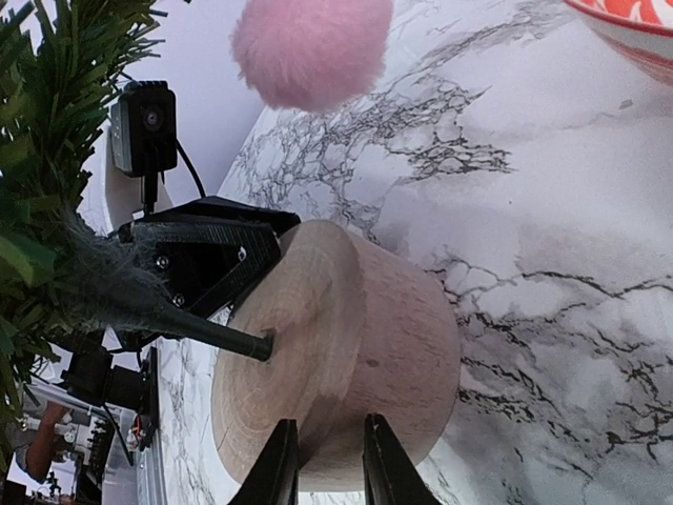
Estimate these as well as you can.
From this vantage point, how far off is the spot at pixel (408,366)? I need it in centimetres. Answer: 10.2
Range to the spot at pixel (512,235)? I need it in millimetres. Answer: 122
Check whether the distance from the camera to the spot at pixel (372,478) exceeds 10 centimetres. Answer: No
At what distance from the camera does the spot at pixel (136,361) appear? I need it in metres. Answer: 0.554
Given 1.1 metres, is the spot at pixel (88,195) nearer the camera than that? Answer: Yes
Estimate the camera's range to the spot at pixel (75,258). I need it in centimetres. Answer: 8.3
